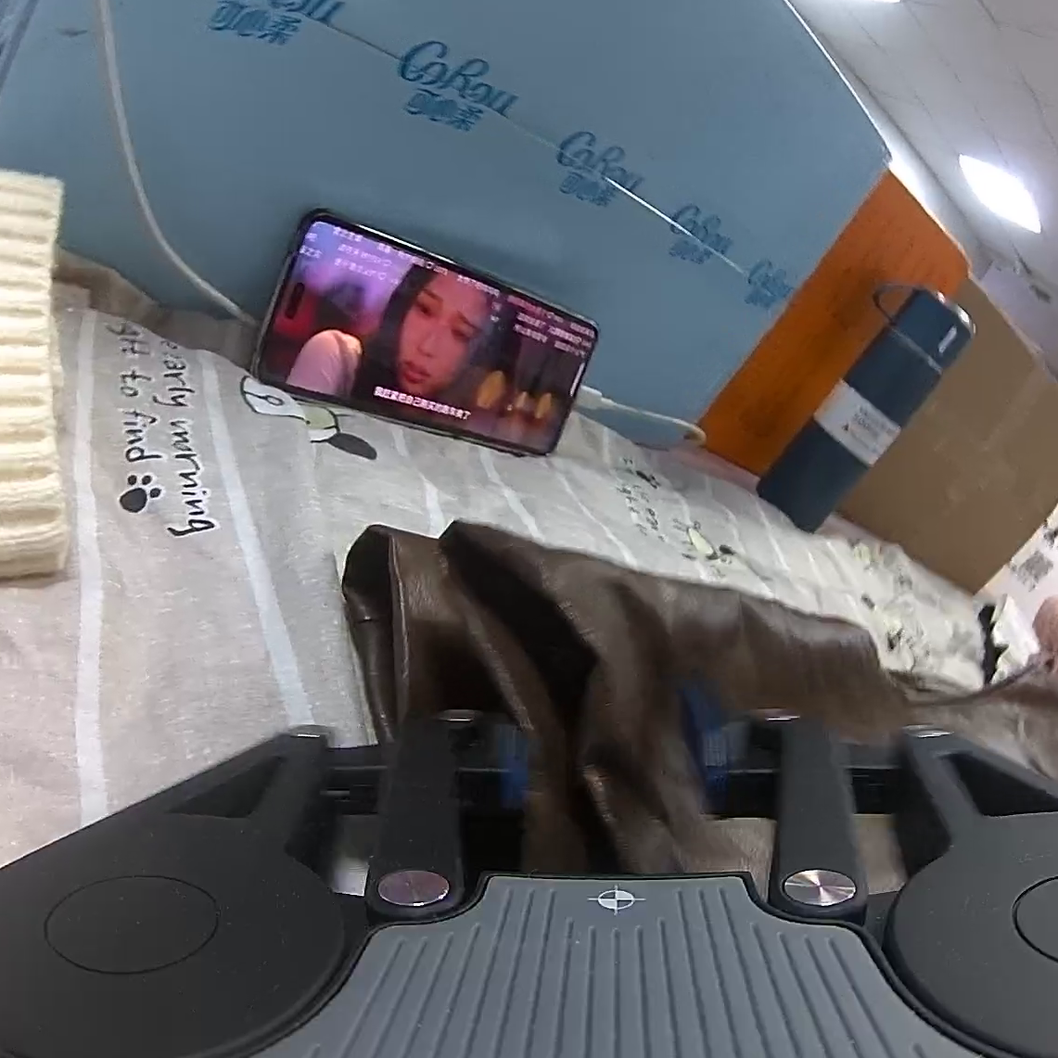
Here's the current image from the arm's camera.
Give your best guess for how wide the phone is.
It's about 2.8 inches across.
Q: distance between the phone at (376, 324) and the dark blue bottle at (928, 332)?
~16.6 inches
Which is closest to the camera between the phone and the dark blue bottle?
Going with the phone.
